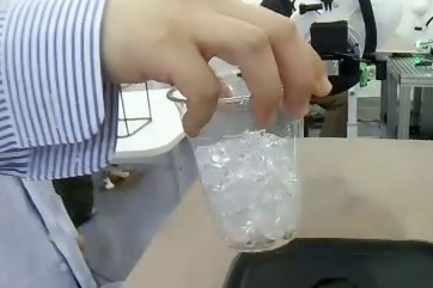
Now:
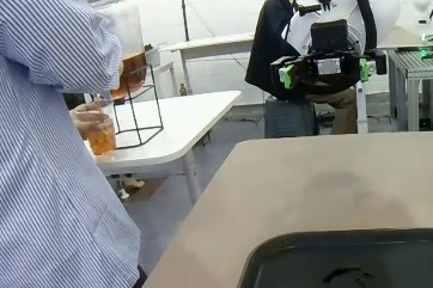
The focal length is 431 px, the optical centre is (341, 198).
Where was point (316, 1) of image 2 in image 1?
[317, 0]
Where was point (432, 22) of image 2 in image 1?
[428, 29]
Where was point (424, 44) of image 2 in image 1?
[418, 51]
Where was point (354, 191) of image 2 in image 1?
[344, 197]
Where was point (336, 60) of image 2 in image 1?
[335, 62]
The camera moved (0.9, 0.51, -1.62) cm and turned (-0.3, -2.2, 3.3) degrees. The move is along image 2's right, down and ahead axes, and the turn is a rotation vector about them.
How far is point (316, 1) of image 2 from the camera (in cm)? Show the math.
Match in image 1: (317, 0)
Lens distortion: too large to triangulate
Depth by eye ≈ 58.7 cm
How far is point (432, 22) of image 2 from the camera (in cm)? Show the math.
Match in image 1: (428, 29)
Lens distortion: too large to triangulate
Depth by eye ≈ 271.4 cm
